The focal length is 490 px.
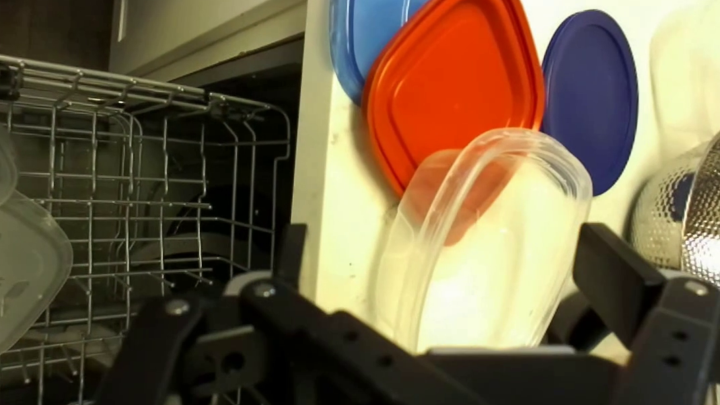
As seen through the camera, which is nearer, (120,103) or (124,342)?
(124,342)

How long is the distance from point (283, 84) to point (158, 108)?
6.58 inches

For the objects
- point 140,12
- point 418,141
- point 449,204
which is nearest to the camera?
point 449,204

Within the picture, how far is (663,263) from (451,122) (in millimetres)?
287

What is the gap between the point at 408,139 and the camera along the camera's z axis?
1.075 ft

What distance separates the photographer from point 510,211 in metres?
0.392

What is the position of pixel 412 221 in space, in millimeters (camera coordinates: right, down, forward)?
(33, 12, 317)

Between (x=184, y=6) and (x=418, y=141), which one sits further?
(x=184, y=6)

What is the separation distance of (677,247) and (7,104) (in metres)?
0.697

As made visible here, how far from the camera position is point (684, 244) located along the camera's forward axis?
0.474 metres

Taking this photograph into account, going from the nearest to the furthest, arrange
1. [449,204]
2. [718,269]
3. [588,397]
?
1. [588,397]
2. [449,204]
3. [718,269]

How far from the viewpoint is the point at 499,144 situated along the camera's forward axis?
287mm

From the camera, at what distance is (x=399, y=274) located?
13.62 inches

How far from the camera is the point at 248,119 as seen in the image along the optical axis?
525 millimetres

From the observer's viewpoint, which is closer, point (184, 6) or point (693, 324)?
point (693, 324)

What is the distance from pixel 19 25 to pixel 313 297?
1.030m

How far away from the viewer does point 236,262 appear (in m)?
0.610

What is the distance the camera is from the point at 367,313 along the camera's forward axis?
1.113 ft

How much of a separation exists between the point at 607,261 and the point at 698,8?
0.605 meters

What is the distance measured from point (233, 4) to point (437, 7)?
25.8 cm

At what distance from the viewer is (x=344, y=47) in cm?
30.4

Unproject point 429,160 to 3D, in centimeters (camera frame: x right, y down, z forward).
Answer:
(4.5, -2.7, 32.1)

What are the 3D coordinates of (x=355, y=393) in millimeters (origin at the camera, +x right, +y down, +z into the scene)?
(-1, 31, 81)
